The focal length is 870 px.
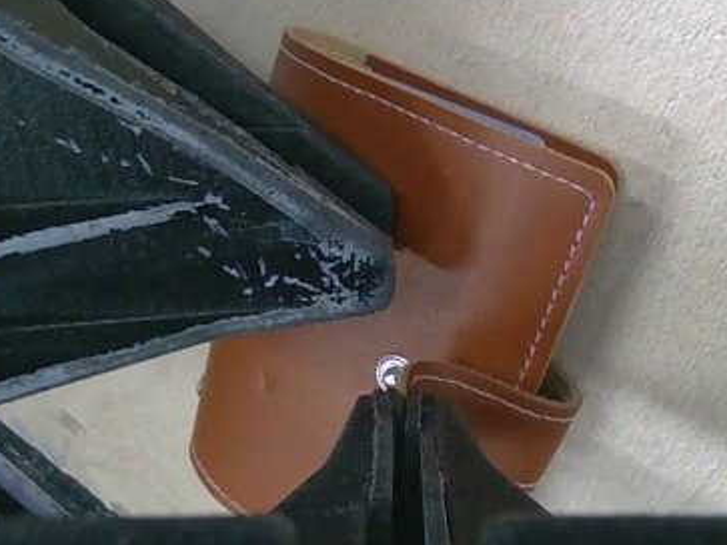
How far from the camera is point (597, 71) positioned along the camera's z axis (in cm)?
15.5

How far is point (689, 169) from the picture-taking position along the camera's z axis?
5.96 inches

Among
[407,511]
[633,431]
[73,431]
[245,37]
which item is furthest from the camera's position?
[73,431]

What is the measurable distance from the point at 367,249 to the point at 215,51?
0.042 metres

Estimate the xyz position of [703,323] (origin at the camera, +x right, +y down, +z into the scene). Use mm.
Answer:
(63, 9, 157)

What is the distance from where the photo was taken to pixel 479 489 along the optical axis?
0.096 m

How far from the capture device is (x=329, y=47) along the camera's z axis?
6.98 inches

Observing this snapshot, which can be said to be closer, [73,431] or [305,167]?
[305,167]

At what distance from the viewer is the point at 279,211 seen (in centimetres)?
13.2

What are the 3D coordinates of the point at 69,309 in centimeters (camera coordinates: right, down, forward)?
(-4.4, 0.5, 13.5)

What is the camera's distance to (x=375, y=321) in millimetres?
170

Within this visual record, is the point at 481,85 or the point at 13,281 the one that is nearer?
the point at 13,281

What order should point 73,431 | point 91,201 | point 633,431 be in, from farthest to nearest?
point 73,431, point 633,431, point 91,201

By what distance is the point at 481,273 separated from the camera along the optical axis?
0.155m

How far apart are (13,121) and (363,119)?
0.214 feet

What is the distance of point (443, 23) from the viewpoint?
0.553 ft

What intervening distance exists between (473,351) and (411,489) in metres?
0.059

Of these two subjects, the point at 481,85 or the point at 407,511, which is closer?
the point at 407,511

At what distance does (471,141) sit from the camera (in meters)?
0.150

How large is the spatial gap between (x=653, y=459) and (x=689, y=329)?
0.094ft

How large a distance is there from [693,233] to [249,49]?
10.4 centimetres

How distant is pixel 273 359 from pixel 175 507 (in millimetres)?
85

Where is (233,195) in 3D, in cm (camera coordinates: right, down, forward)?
(-1.9, -1.1, 12.9)
